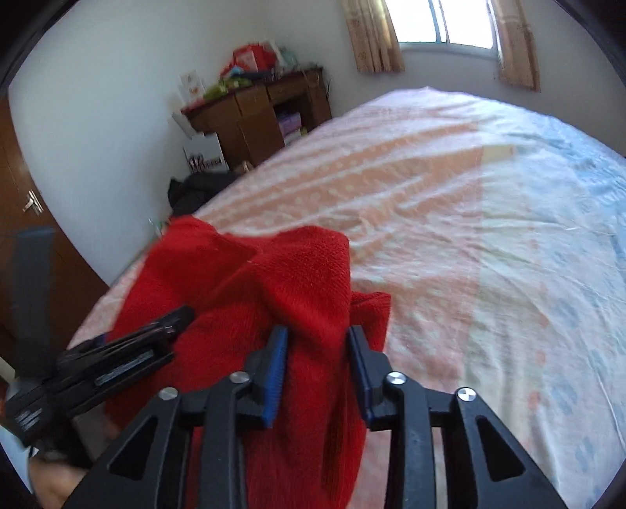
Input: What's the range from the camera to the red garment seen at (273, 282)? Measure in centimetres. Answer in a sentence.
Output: Seen from the camera, the red garment seen at (273, 282) lies at a depth of 12.4 cm.
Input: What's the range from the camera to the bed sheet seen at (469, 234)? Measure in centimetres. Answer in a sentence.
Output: Seen from the camera, the bed sheet seen at (469, 234) lies at a depth of 19.2 cm.
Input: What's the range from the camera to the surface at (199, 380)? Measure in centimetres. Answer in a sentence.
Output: Seen from the camera, the surface at (199, 380) lies at a depth of 11.1 cm.
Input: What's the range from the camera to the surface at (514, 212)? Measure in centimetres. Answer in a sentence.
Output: Seen from the camera, the surface at (514, 212) lies at a depth of 19.7 cm.
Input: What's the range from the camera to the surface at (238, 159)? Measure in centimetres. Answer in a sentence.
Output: Seen from the camera, the surface at (238, 159) lies at a depth of 130.7 cm.
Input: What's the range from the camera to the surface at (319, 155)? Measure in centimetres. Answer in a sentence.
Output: Seen from the camera, the surface at (319, 155) lies at a depth of 37.3 cm.
